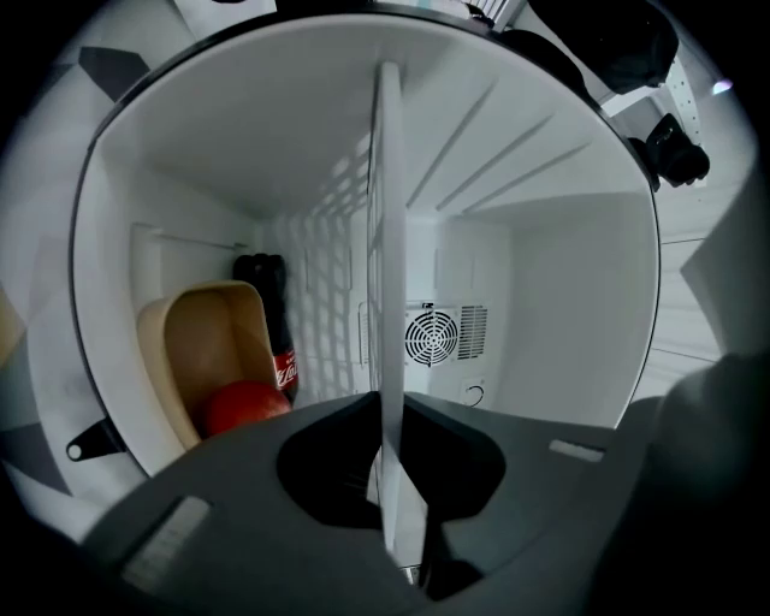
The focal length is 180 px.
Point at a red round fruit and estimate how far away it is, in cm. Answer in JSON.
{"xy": [238, 396], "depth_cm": 10.5}
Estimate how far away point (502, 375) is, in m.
0.27
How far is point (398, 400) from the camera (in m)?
0.08
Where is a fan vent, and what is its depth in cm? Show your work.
Pixel: (431, 335)
Endpoints: (419, 362), (443, 313)
Apparent span = sqrt((443 - 419)^2 + (362 - 313)^2) = 55 px
True span: about 8.1 cm
Depth = focal length * true span / apparent span = 180 * 8.1 / 55 = 26.5 cm
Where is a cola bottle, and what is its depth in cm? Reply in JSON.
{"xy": [262, 270], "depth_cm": 17.3}
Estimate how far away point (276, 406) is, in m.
0.13
